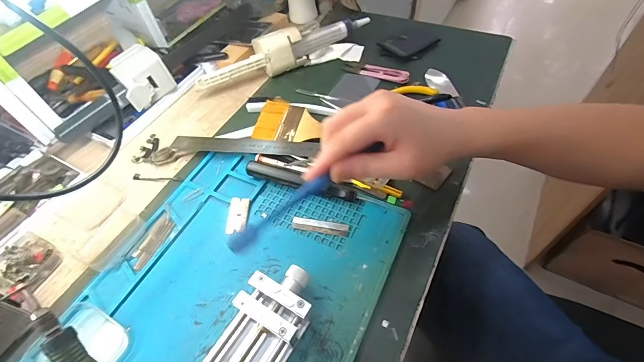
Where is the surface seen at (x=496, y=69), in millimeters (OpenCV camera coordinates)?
(265, -170, 511)

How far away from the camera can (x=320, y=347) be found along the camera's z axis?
0.893 feet

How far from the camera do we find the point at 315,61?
1.648ft

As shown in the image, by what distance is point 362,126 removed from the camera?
26.2 centimetres

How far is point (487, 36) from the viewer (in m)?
0.513

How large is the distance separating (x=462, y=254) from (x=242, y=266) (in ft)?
1.322

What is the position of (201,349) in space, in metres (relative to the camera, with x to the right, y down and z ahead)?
(-0.100, 0.139, 0.278)

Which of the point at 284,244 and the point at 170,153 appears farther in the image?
the point at 170,153

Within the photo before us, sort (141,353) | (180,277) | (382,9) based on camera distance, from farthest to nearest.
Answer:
1. (382,9)
2. (180,277)
3. (141,353)

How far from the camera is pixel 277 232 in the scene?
1.109 feet

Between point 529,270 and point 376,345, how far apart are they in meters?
0.992

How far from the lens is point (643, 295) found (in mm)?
896

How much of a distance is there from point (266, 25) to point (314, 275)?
0.416m

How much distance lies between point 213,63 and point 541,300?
0.623 metres

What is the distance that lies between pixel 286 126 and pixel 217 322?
0.231m

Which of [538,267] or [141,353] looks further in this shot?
[538,267]

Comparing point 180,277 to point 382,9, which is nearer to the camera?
point 180,277

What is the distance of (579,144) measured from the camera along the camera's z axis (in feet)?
1.025

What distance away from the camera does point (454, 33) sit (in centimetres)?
50.9

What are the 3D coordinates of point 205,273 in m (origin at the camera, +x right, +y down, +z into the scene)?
(-0.110, 0.088, 0.318)

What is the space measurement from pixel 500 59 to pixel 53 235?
2.061ft

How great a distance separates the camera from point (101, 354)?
0.275 metres

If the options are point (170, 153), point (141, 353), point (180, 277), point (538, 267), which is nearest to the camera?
point (141, 353)
